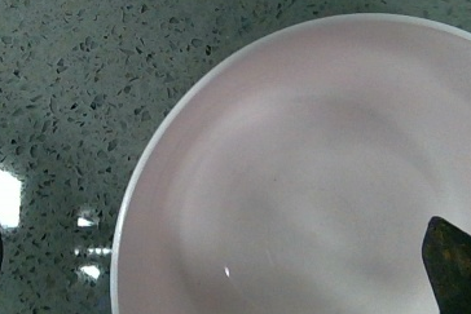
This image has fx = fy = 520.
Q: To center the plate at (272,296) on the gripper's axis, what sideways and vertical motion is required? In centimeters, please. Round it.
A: 3 centimeters right; 5 centimeters down
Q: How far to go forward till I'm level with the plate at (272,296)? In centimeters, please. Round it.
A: 3 centimeters
